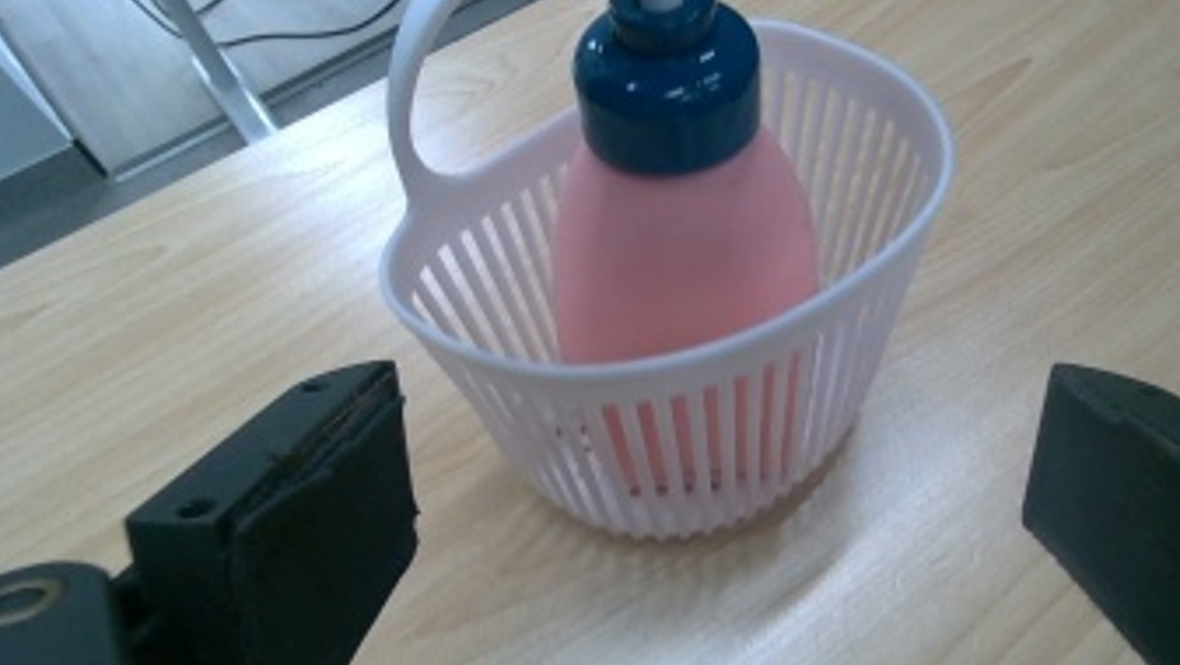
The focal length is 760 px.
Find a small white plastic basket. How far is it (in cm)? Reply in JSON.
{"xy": [751, 397], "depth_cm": 17.2}
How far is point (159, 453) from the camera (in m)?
0.270
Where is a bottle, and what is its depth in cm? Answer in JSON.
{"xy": [684, 232], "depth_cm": 16.1}
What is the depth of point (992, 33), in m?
0.361
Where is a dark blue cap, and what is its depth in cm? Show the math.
Position in the image: (663, 61)
Edge pixels: (575, 84), (758, 84)
Span in the image = 758 − 575 = 183 px
Physical span ≈ 3.6 cm
Depth = focal length × physical span / span in the image = 760 × 3.6 / 183 = 15.0 cm
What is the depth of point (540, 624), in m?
0.223
